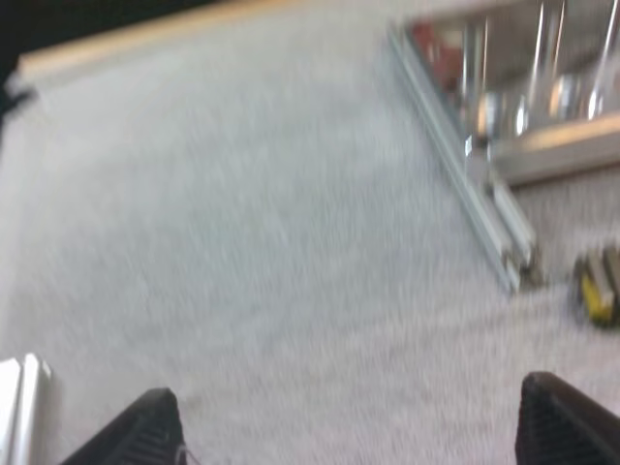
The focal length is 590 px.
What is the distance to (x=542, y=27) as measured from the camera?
16.00 inches

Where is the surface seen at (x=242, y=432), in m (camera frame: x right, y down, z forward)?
(-0.044, 0.105, 0.328)

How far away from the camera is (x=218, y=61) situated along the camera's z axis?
602 mm

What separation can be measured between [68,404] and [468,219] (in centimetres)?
28.2

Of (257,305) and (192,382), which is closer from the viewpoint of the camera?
(192,382)

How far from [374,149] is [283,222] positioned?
100 millimetres

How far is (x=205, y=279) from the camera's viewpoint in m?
0.407

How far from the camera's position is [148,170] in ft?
1.632

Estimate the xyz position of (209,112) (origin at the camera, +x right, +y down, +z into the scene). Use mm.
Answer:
(-103, -120, 542)

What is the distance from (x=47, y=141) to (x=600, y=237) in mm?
472

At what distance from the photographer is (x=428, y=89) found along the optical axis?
1.457 feet

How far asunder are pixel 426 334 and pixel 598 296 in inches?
3.75

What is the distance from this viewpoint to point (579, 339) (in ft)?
1.094

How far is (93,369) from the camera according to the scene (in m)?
0.371

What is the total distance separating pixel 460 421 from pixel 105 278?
262 mm

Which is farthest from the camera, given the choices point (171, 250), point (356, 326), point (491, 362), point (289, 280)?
point (171, 250)

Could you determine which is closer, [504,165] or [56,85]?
[504,165]

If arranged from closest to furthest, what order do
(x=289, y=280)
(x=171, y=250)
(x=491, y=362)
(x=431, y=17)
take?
(x=491, y=362)
(x=289, y=280)
(x=171, y=250)
(x=431, y=17)

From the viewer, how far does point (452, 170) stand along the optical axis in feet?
1.395

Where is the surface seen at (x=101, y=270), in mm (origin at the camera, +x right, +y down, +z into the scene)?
(-160, 20, 428)

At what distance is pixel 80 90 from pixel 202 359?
0.373 meters

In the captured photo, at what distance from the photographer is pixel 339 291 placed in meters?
0.382

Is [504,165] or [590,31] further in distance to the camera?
[590,31]
